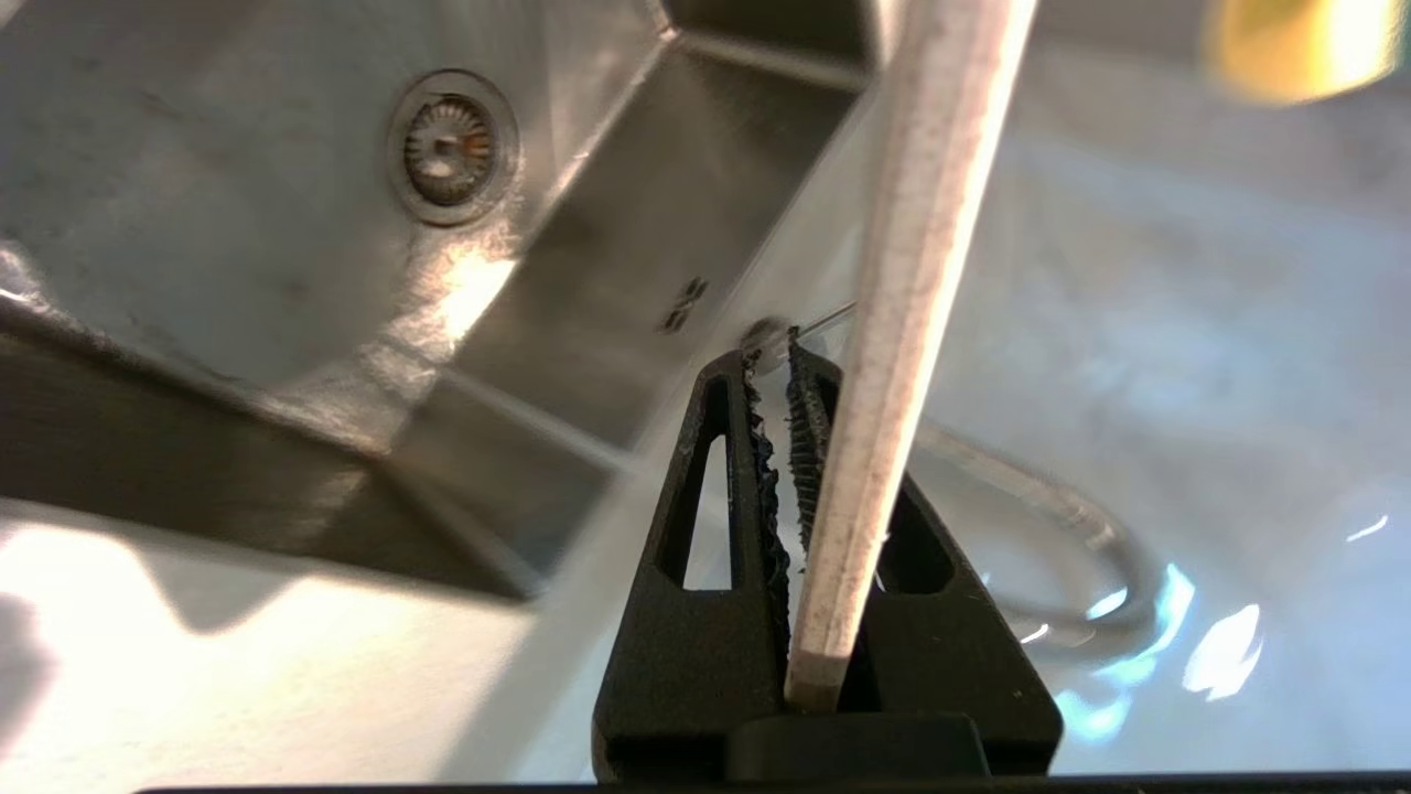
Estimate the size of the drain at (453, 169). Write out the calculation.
Actual span ≈ 11.2 cm
Edges: (453, 71), (453, 224)
Apparent span = 224 - 71 = 153 px
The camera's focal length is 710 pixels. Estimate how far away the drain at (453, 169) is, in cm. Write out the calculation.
Depth = focal length * actual span / apparent span = 710 * 11.2 / 153 = 52.0 cm
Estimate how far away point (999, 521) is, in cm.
53.6
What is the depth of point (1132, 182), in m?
0.608
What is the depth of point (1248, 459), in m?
0.506
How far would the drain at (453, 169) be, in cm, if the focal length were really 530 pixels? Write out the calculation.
Depth = focal length * actual span / apparent span = 530 * 11.2 / 153 = 38.8 cm
